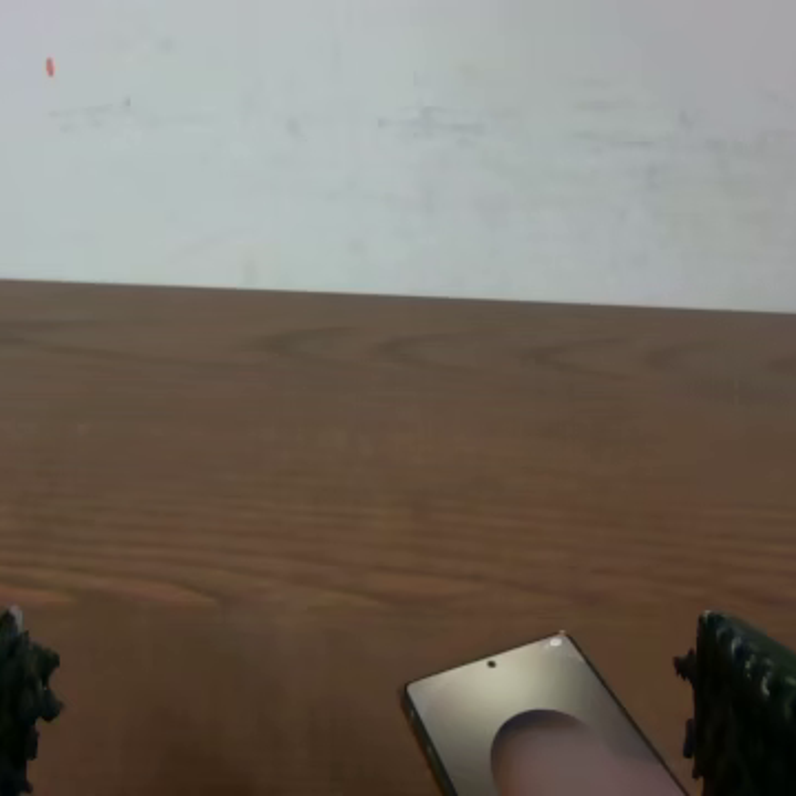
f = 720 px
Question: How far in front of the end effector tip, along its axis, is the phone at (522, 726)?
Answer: 4.5 inches

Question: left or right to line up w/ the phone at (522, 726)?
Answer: Right

